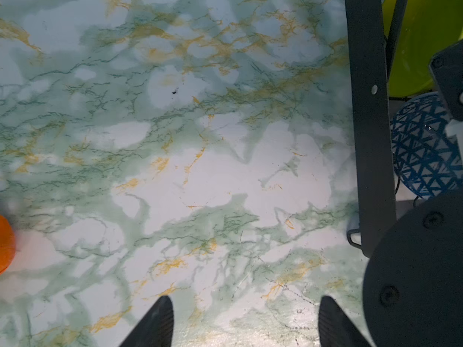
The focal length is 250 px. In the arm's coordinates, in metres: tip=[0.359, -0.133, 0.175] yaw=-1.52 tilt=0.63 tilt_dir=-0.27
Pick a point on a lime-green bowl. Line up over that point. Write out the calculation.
Lime-green bowl: pixel (449, 0)
Going straight down, the gripper lands at: (204, 243)
Error right in the picture ≈ 0.203 m
Error up in the picture ≈ 0.203 m
Picture right, in the arm's axes = (cos(yaw), sin(yaw)) = (cos(-1.52), sin(-1.52)) = (0.051, -0.999)
Picture up, in the arm's axes = (-sin(yaw), cos(yaw)) = (0.999, 0.051)
Move = error right × picture right + error up × picture up = 0.203 × (0.051, -0.999) + 0.203 × (0.999, 0.051) = (0.213, -0.192) m
Goal = tip + move = (0.359, -0.133) + (0.213, -0.192) = (0.572, -0.325) m
Length of the move = √(0.213² + (-0.192)²) = 0.287 m
Lined up to begin with (within 0.02 m)? 0.287 ≥ 0.02, so no
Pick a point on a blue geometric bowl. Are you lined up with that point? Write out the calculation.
Blue geometric bowl: pixel (416, 141)
Going straight down, the gripper lands at: (204, 243)
Error right in the picture ≈ 0.199 m
Error up in the picture ≈ 0.092 m
Picture right, in the arm's axes = (cos(yaw), sin(yaw)) = (cos(-1.52), sin(-1.52)) = (0.051, -0.999)
Picture up, in the arm's axes = (-sin(yaw), cos(yaw)) = (0.999, 0.051)
Move = error right × picture right + error up × picture up = 0.199 × (0.051, -0.999) + 0.092 × (0.999, 0.051) = (0.102, -0.194) m
Goal = tip + move = (0.359, -0.133) + (0.102, -0.194) = (0.461, -0.327) m
Length of the move = √(0.102² + (-0.194)²) = 0.219 m
Lined up (within 0.02 m)? 0.219 ≥ 0.02, so no
